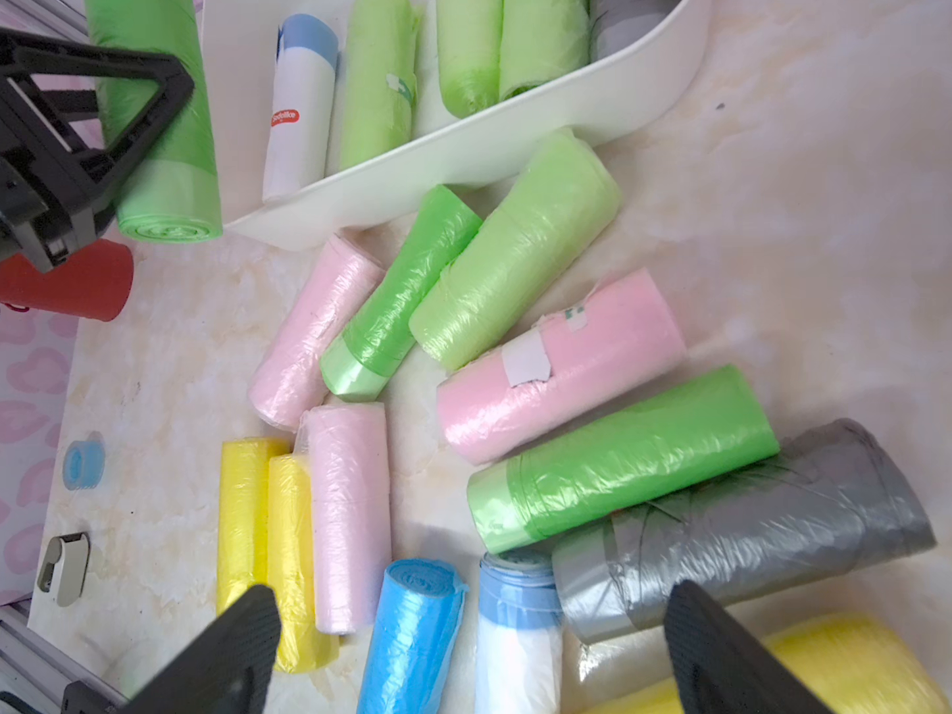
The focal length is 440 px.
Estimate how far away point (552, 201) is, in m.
0.23
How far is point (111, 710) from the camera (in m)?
0.42
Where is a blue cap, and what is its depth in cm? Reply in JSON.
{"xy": [85, 453], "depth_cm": 49.3}
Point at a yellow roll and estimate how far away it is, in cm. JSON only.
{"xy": [308, 650], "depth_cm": 28.8}
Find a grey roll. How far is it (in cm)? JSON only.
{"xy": [818, 513], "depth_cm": 17.3}
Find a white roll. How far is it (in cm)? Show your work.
Location: (304, 80)
Edges: (272, 106), (330, 112)
Size in pixels = sqrt((330 - 272)**2 + (112 - 106)**2) = 58 px
Physical size ~ 4.5 cm
Depth = focal length * physical size / size in pixels = 440 * 4.5 / 58 = 34.1 cm
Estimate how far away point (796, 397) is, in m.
0.21
